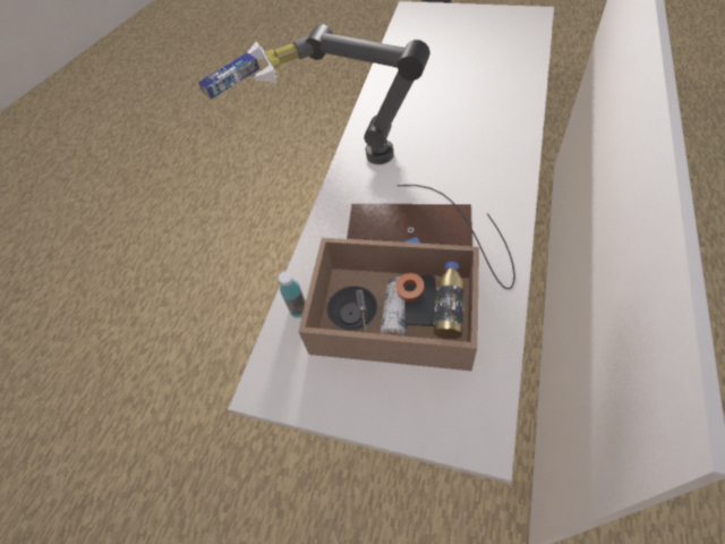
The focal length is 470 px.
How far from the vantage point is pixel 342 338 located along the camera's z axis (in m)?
1.023

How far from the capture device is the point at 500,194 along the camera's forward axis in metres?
1.350

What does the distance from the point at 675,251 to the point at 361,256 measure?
2.159 feet

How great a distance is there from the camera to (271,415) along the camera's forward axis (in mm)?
1054

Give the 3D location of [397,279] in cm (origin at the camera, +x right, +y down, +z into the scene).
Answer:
(8.4, 1.8, 115.1)

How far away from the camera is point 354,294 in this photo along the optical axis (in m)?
1.185

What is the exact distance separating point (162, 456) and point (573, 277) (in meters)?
1.670

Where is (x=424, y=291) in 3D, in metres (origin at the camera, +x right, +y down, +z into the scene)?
(0.144, 0.046, 1.109)

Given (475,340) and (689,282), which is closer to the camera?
(689,282)

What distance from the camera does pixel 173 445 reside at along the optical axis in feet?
6.167

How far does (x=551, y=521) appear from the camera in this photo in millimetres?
1335

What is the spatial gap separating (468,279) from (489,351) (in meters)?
0.200

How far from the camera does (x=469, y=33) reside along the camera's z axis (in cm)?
181.8

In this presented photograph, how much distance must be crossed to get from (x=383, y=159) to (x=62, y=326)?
1795 mm

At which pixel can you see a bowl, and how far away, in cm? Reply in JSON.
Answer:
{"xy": [350, 297], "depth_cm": 118.8}

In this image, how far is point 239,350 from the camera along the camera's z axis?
2.088m

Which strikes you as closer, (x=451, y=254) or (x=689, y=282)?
(x=689, y=282)

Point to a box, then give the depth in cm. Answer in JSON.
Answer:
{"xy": [229, 75], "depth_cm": 133.3}

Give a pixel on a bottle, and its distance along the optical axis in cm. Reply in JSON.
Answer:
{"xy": [450, 304], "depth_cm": 100.5}

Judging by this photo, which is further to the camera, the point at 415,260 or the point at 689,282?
the point at 415,260
